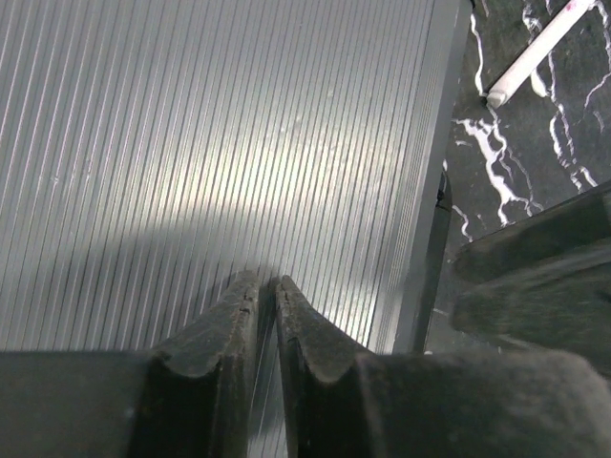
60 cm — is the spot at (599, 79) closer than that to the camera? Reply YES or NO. YES
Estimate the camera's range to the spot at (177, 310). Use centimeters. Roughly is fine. about 14 cm
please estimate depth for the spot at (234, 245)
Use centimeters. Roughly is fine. about 15 cm
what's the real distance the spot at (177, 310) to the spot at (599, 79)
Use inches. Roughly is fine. about 13 in
